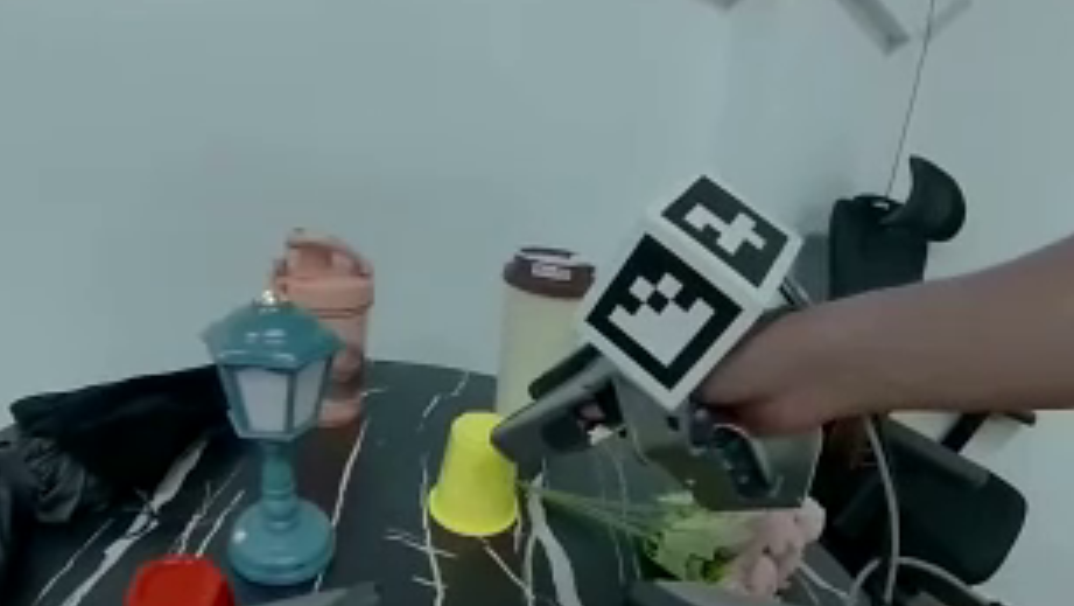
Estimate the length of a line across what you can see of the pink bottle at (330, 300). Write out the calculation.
Real size ≈ 16.2 cm
Edge pixels: (305, 231), (362, 385)
Size in the image = √((362 − 305)² + (385 − 231)²) = 164 px
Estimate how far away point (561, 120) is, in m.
0.757
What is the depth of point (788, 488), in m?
0.249
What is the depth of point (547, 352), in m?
0.484
